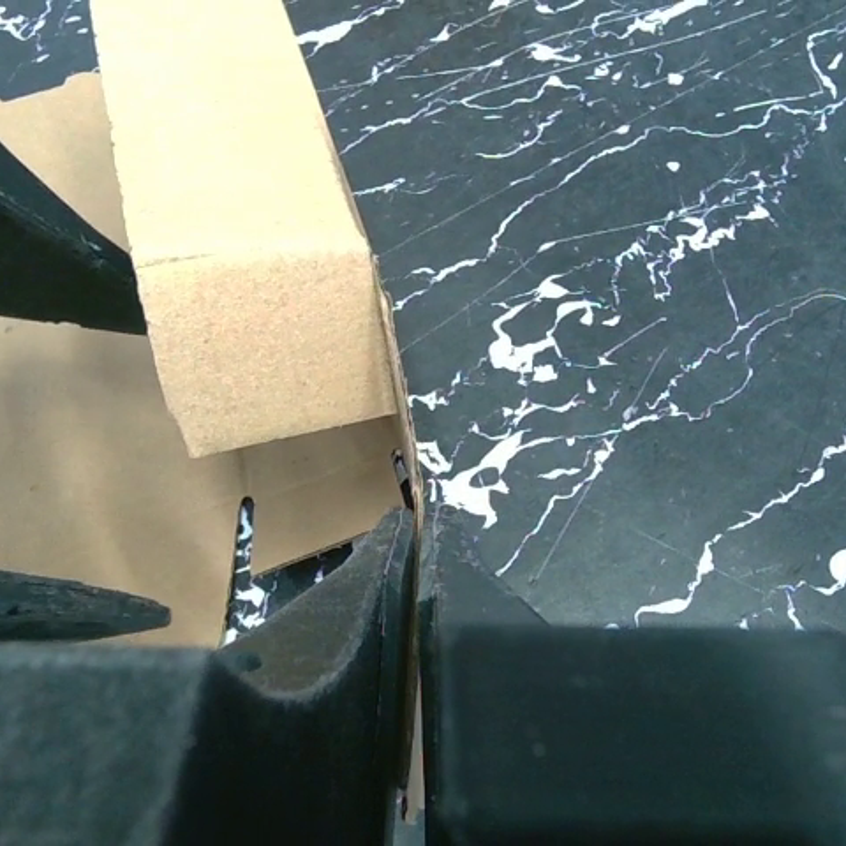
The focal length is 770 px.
Horizontal side of the fingertips where the cardboard at pixel [0, 439] appears: left
Best lateral move for the gripper to clear the box at pixel [51, 450]: right.
